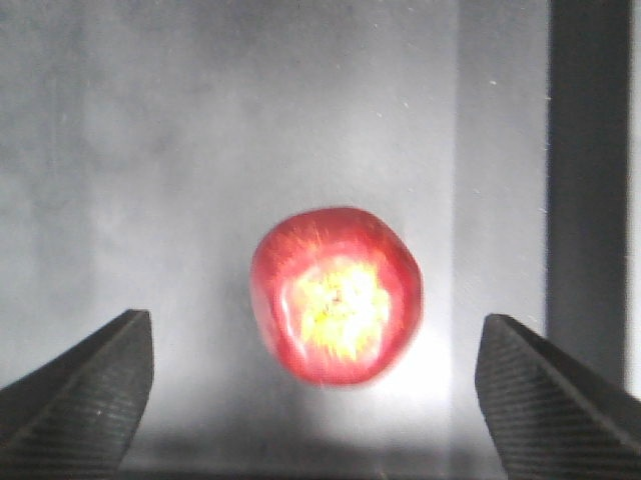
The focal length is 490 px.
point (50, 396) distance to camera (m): 0.08
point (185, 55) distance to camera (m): 0.26
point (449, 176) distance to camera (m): 0.25
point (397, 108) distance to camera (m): 0.26
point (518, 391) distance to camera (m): 0.09
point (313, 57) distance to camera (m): 0.26
